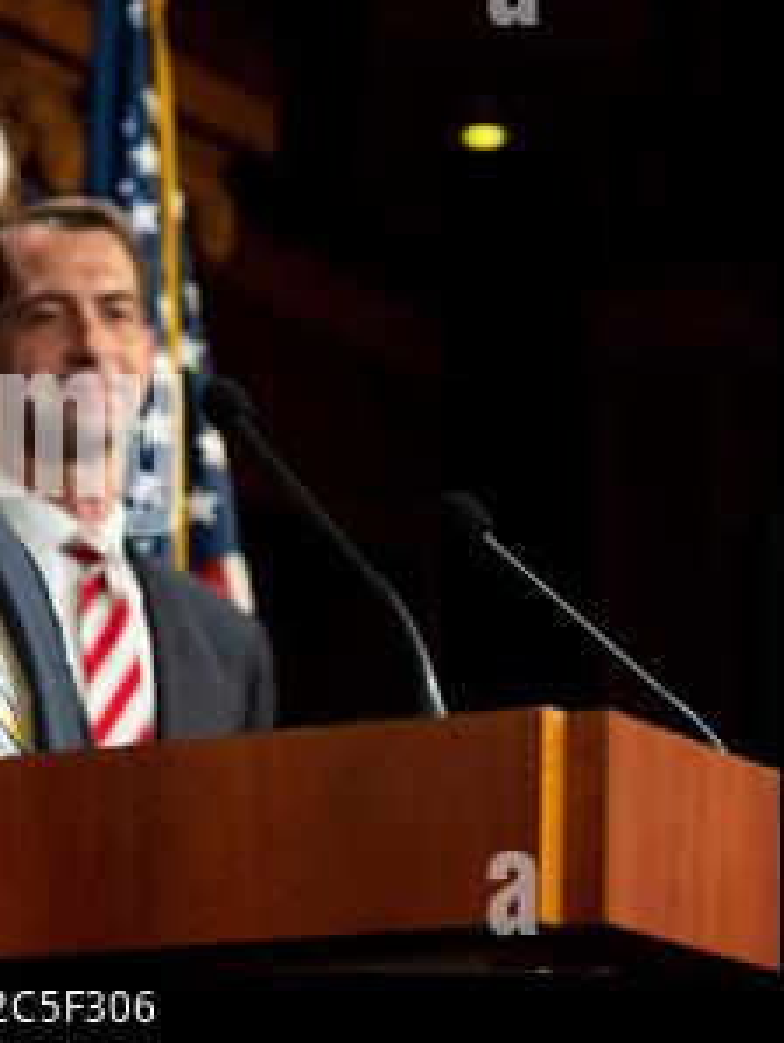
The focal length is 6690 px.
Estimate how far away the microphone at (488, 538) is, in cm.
589.2
